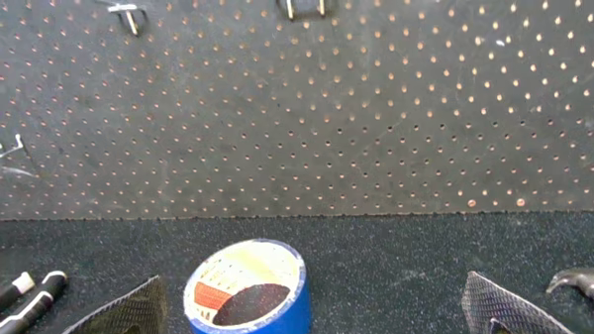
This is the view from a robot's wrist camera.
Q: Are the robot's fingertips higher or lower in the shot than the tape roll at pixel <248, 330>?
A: Higher.
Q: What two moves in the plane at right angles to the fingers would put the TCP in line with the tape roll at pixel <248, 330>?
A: 0.043 metres left and 0.108 metres down.
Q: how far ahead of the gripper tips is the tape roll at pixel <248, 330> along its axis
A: Approx. 0.061 metres.
